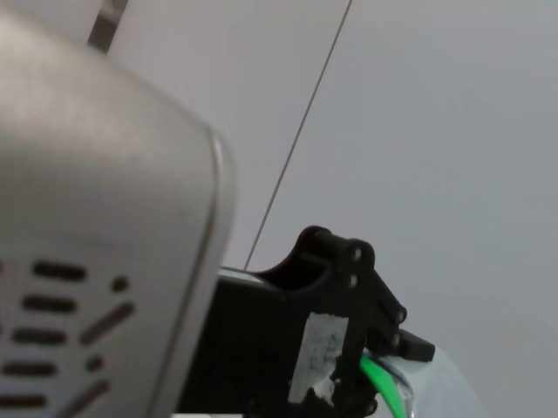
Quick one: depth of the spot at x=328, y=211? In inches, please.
21.3
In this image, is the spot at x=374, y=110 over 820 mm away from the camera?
no
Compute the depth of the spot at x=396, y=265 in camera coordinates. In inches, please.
19.5
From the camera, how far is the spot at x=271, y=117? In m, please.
0.596
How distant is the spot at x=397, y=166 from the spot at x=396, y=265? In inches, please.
3.7
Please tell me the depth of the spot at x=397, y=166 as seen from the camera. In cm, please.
50.8
